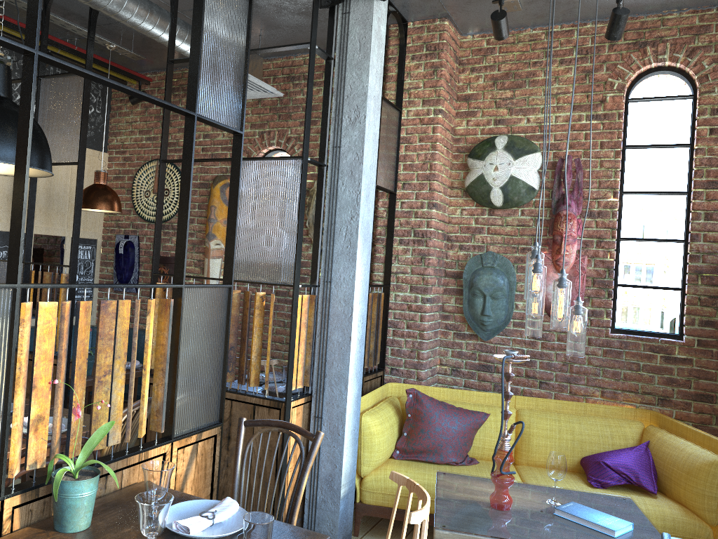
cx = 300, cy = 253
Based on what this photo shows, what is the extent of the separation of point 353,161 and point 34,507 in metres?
2.22

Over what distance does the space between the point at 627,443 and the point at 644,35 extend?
261 cm

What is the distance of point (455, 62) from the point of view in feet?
14.9

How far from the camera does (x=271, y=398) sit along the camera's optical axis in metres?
3.20

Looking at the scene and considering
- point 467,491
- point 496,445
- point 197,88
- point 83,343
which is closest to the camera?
point 83,343

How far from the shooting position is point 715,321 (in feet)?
12.4

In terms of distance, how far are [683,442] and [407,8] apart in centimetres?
317

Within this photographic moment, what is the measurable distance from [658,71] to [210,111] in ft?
10.5

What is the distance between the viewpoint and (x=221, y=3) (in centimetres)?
252

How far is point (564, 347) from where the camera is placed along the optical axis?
13.7 ft

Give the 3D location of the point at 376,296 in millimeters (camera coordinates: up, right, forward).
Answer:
(-292, 517, 4204)

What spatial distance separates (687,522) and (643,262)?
1.63 m

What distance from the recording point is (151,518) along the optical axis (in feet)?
5.05

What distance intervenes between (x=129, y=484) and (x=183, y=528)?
48 cm

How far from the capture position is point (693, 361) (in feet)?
12.6

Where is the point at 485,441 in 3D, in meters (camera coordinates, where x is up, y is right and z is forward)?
(-1.19, 1.17, 3.91)

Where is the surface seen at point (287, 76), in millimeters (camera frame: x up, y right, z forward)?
(1519, -117, 5317)

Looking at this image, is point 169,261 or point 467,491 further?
point 169,261

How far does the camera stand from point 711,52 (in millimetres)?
3864

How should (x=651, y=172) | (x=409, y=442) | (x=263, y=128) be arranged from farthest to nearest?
(x=263, y=128) → (x=651, y=172) → (x=409, y=442)

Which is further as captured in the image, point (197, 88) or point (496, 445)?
point (496, 445)

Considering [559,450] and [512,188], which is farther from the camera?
[512,188]

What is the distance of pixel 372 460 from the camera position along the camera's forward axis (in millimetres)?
3541
